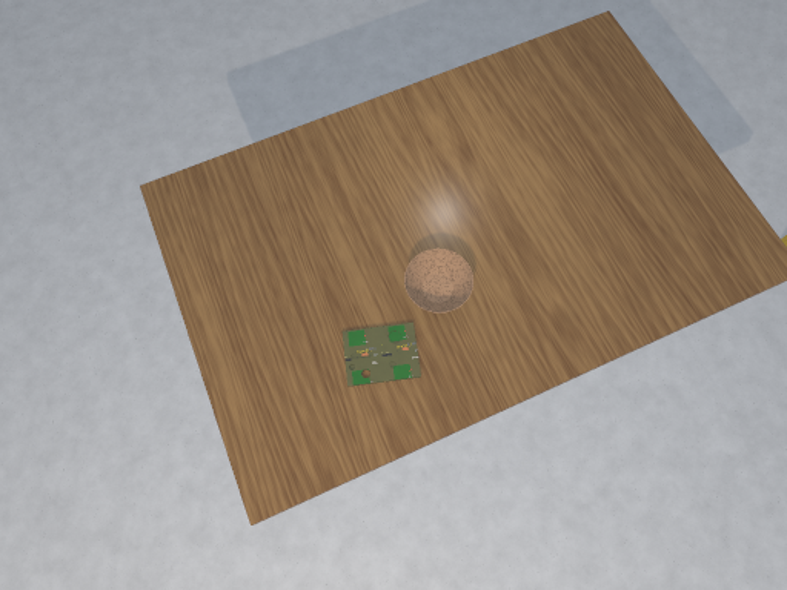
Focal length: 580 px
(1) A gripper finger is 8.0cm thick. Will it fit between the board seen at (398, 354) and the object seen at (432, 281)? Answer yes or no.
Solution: No
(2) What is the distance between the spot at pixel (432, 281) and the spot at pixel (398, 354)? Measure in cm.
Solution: 16.5cm
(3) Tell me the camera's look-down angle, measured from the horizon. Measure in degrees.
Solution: 70°
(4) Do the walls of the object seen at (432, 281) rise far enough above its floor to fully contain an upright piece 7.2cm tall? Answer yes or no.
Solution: No
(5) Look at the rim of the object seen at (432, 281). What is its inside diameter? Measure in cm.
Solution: 13.1cm
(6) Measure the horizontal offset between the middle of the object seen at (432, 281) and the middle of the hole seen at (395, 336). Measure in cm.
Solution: 13.3cm
